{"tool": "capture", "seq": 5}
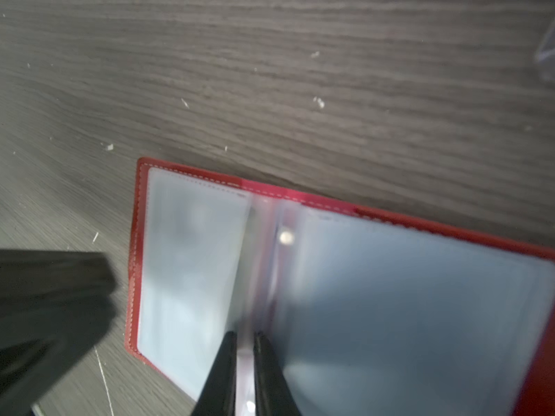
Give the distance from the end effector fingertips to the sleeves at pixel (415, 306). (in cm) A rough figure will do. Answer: 6
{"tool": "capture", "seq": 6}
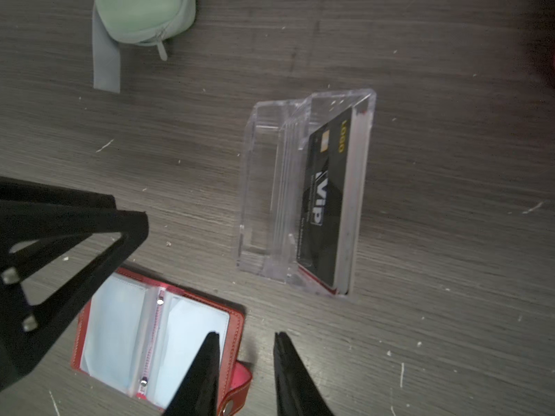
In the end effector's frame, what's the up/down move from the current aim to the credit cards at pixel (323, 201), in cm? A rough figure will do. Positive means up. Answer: 3
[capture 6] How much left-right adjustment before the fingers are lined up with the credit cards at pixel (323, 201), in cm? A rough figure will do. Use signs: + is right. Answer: 5
